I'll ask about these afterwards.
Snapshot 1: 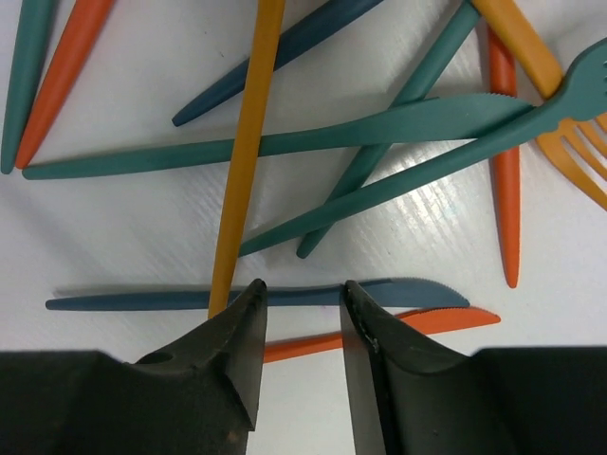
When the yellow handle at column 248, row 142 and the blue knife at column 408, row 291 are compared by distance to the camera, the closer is the yellow handle.
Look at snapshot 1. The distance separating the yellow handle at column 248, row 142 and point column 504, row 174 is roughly 9.0 centimeters.
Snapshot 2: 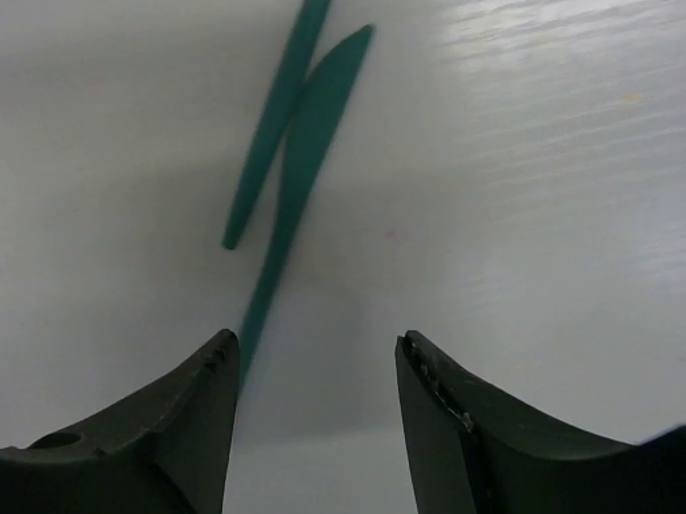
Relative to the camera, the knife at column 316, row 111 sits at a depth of 15.9 centimeters.
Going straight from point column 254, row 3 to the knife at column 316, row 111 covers 3.5 centimeters.
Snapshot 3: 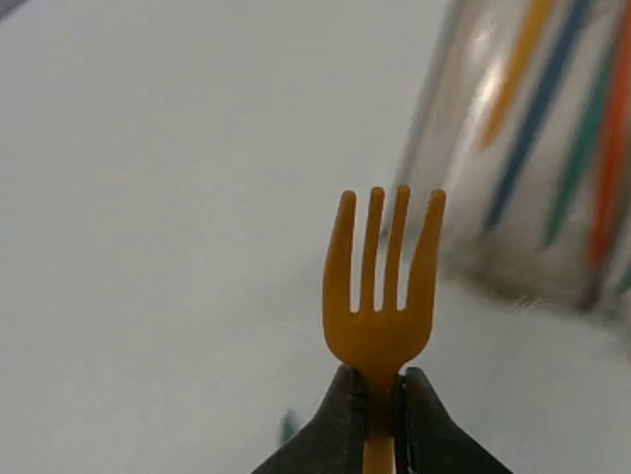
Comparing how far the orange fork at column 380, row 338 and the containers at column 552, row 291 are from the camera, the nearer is the orange fork.
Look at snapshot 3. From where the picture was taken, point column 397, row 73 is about 30.8 centimeters away.
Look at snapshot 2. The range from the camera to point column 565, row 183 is 16.1 centimeters.
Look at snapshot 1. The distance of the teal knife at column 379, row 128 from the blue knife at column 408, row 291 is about 7.5 centimeters.
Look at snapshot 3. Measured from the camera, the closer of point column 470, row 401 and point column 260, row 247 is point column 470, row 401.
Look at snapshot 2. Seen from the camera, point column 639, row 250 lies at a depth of 16.7 centimeters.
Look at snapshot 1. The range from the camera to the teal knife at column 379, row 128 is 12.0 centimeters.
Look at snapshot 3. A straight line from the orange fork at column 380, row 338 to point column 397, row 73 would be 19.6 centimeters long.
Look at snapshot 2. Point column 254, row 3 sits 15.1 centimeters from the camera.
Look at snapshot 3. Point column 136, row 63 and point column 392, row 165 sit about 15.7 centimeters from each other.
